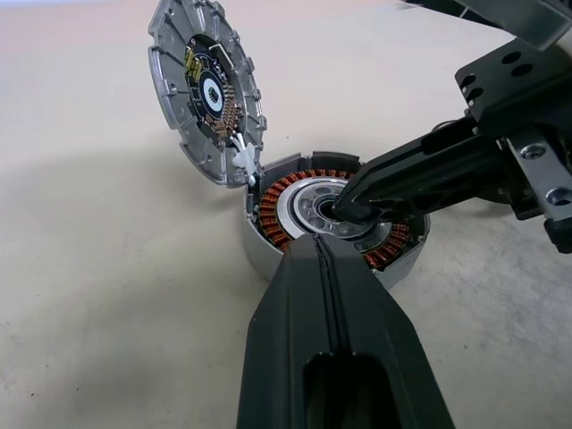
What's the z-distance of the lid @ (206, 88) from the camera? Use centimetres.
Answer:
16.4 cm
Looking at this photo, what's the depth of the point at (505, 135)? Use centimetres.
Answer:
11.4 cm
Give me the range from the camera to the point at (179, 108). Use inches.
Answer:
5.2 in
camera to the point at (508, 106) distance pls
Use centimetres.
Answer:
10.9 cm
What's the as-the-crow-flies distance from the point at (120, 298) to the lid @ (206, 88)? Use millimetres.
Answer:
103 mm
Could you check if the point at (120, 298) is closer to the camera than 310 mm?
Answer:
yes
